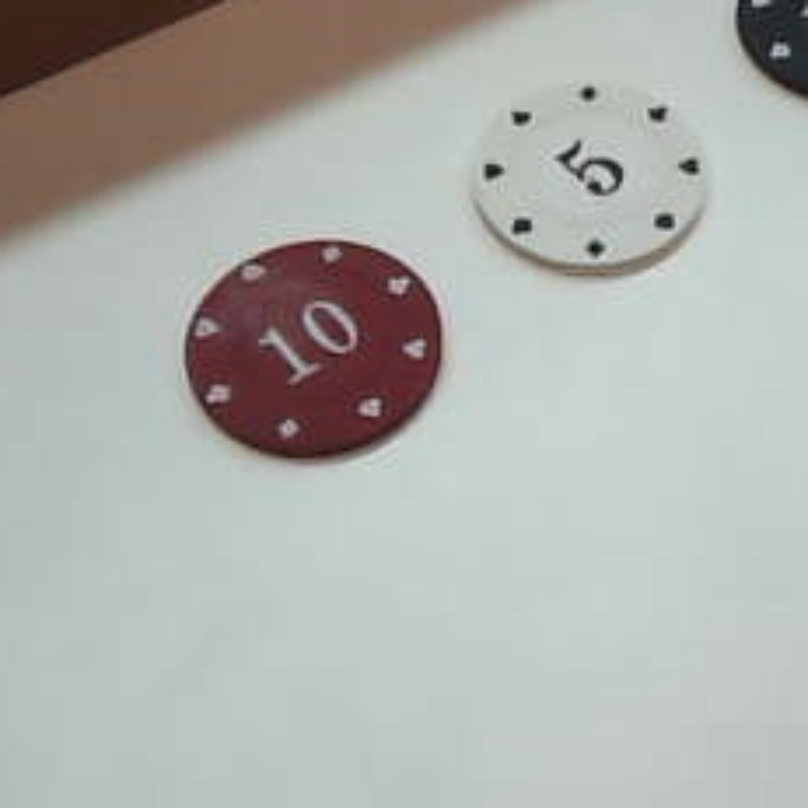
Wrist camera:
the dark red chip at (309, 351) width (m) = 0.04
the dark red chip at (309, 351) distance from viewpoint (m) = 0.24
